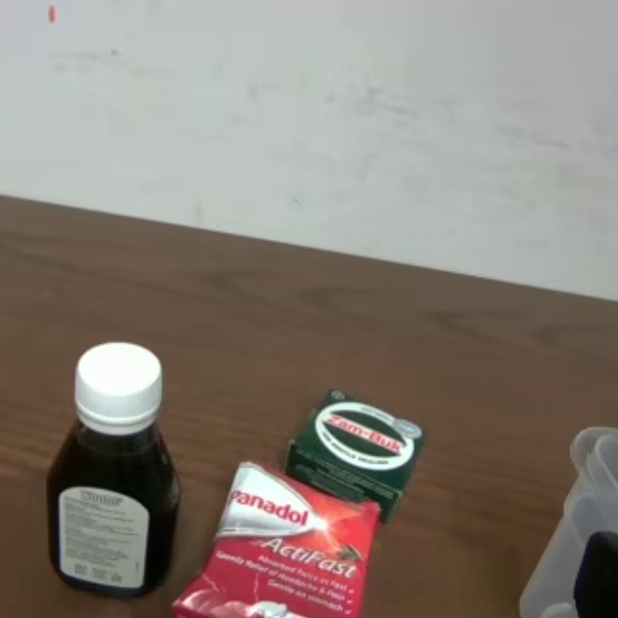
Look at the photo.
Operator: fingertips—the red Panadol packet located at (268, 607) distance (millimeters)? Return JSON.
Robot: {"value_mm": 156}
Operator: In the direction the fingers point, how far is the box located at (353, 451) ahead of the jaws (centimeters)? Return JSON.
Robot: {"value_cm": 20.3}
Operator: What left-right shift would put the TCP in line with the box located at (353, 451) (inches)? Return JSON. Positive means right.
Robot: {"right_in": 1.8}
